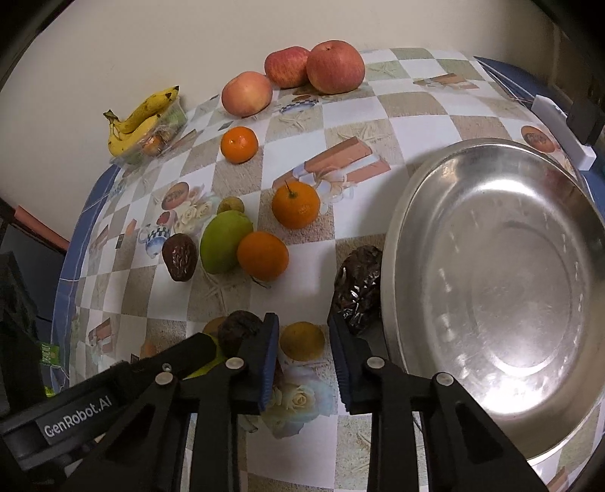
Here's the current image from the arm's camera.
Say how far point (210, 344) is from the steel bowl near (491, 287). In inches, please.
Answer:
7.4
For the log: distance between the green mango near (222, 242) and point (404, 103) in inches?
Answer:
9.2
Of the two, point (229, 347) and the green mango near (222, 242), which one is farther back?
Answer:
green mango near (222, 242)
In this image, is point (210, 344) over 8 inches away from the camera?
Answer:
no
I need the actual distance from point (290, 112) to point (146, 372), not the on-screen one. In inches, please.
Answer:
11.7
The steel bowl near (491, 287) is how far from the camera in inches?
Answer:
4.7
